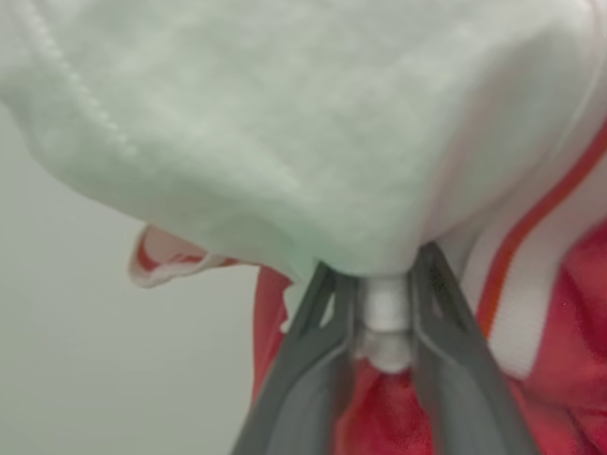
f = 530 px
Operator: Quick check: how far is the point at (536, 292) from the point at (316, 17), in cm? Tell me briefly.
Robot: My estimate is 5.9 centimetres.
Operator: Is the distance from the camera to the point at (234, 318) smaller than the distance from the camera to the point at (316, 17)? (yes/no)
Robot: no
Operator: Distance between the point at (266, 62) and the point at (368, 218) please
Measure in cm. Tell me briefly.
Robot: Best guess: 2.9 centimetres.
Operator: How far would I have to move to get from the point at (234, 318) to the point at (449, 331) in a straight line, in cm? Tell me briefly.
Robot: Roughly 60.3 centimetres in a straight line.
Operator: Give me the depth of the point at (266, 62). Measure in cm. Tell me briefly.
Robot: Around 8.2 centimetres.
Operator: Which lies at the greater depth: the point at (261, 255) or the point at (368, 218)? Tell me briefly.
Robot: I'd go with the point at (261, 255).
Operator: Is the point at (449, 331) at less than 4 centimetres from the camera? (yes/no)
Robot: no
